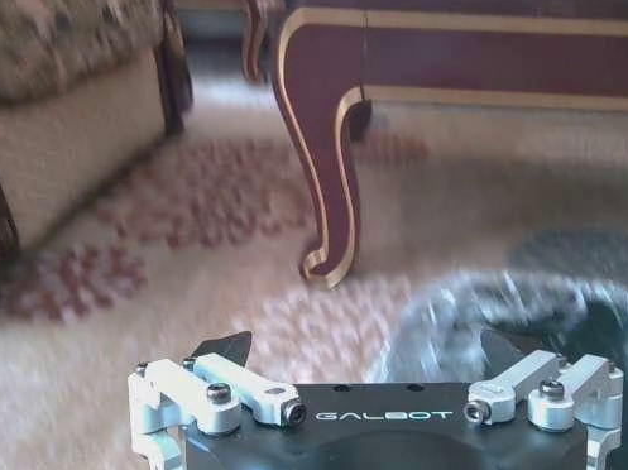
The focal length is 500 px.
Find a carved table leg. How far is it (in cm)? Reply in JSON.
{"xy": [319, 54], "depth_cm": 63.3}
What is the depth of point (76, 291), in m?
0.778
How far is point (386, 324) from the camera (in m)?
0.731
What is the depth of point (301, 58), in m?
0.638
